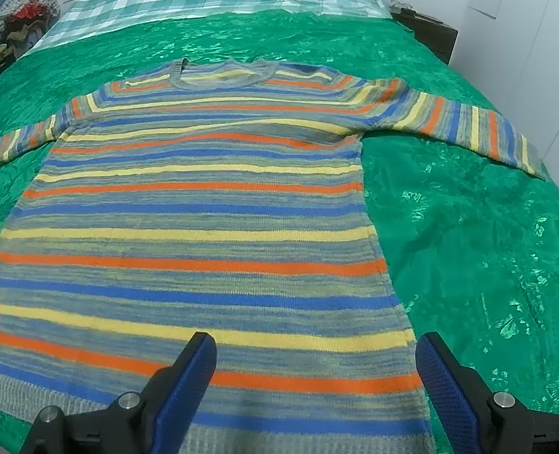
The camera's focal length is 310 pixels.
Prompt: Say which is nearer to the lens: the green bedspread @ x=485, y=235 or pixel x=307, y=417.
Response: Pixel x=307, y=417

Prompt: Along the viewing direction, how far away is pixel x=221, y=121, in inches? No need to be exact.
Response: Approx. 13 in

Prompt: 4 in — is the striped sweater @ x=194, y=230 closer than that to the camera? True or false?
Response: False

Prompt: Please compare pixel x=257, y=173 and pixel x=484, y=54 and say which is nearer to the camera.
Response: Pixel x=257, y=173

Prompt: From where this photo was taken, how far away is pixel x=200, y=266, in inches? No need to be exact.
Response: Approx. 8 in

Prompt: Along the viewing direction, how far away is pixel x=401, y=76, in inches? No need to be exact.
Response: Approx. 17 in

